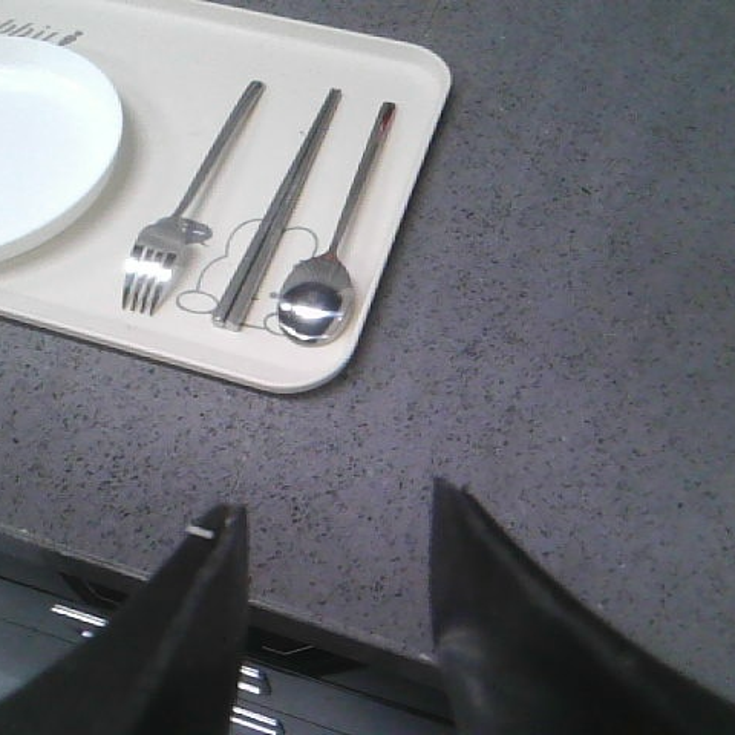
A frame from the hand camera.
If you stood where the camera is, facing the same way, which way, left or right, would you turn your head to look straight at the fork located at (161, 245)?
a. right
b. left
b. left
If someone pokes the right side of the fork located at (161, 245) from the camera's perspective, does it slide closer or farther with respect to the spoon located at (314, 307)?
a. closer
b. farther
b. farther
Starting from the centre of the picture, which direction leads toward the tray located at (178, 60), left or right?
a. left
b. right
a. left
